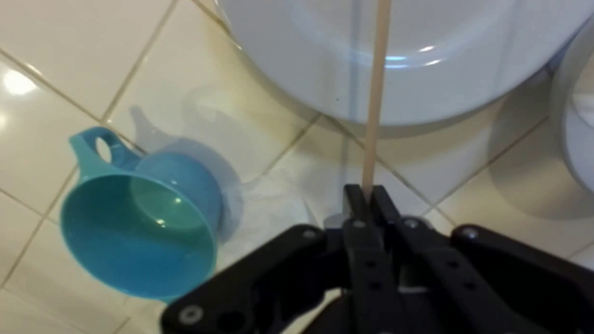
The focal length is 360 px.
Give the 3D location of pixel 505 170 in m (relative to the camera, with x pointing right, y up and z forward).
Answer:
(0.148, -0.003, 0.251)

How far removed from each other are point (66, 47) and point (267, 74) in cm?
13.8

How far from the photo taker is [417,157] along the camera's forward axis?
0.826ft

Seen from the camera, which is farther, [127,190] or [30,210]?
[30,210]

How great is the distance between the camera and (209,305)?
8.8 centimetres

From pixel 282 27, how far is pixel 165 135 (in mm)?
118

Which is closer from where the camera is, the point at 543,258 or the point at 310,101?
the point at 543,258

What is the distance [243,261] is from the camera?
10.7 cm

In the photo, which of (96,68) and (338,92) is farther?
(96,68)

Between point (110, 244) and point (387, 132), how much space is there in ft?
0.687

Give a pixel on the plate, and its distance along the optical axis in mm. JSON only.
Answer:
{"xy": [301, 71], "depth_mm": 211}

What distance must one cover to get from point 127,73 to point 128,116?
3.1cm

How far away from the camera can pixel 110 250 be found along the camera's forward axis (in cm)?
25.1

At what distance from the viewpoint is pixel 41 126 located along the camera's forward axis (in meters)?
0.264

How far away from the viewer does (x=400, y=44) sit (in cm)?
20.8

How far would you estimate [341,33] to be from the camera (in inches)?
8.20

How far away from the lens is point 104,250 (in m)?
0.247

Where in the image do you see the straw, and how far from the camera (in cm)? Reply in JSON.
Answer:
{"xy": [376, 81], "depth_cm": 15.2}

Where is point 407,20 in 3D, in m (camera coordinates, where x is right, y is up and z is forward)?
(0.063, 0.084, 0.203)
